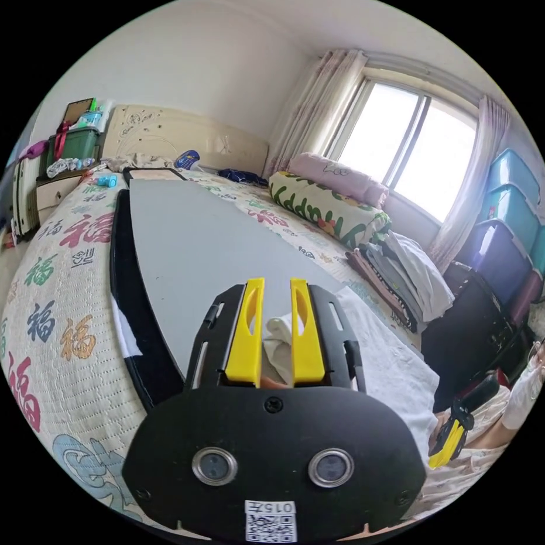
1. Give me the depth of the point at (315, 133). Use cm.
231.9 centimeters
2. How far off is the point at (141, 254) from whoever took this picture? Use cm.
46.2 centimeters
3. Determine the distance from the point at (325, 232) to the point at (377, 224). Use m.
0.608 meters
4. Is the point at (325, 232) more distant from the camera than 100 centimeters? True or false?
true
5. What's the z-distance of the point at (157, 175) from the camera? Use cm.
148.8 centimeters
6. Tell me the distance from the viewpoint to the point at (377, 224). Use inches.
56.9 inches
